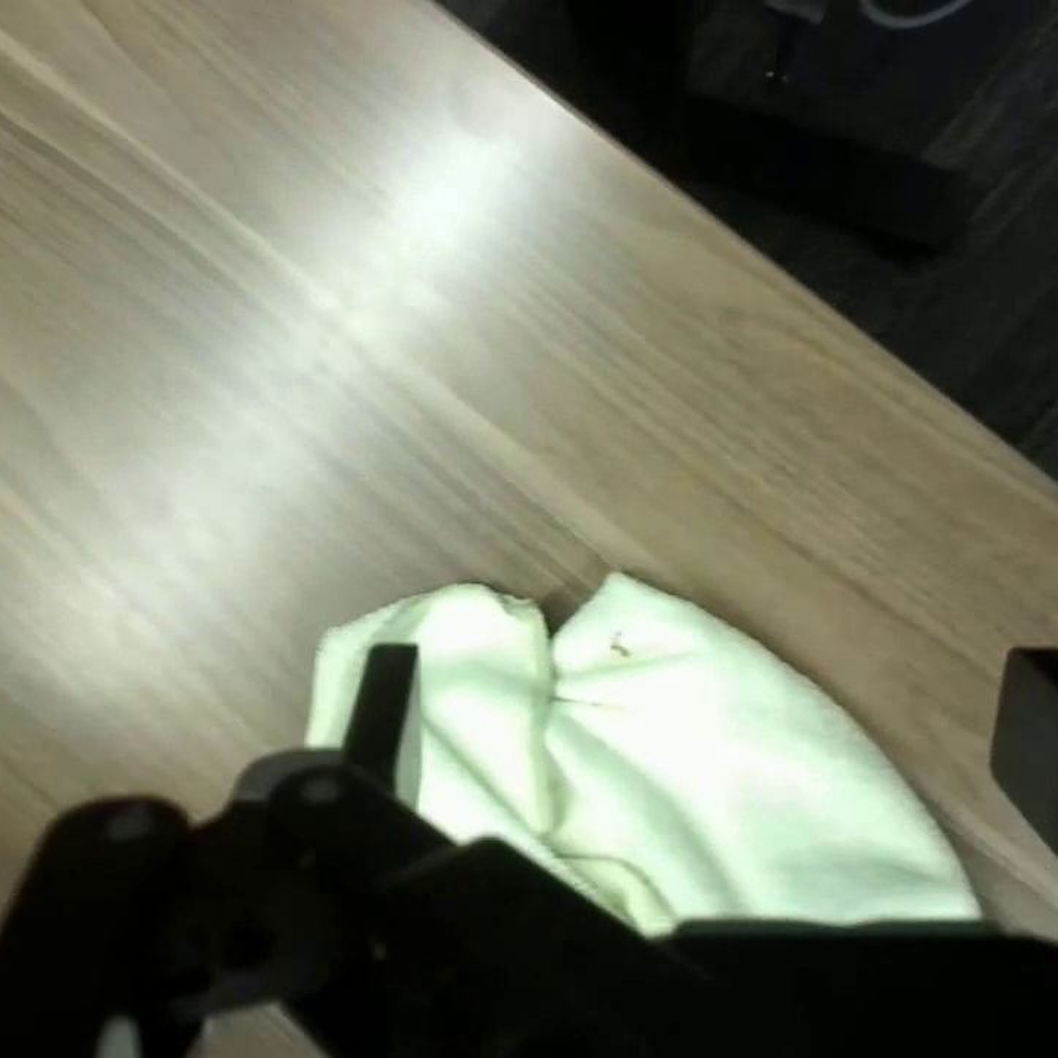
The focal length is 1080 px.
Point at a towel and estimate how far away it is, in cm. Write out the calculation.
Position in the image: (625, 744)
Edge pixels: (363, 618), (971, 918)
Size in the image = sqrt((971 - 363)^2 + (918 - 618)^2) = 678 px
Real size ≈ 23.1 cm
Distance = focal length * real size / size in the image = 1080 * 23.1 / 678 = 36.8 cm
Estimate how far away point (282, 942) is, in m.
0.12
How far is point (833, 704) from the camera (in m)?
0.38
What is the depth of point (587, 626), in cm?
38.1
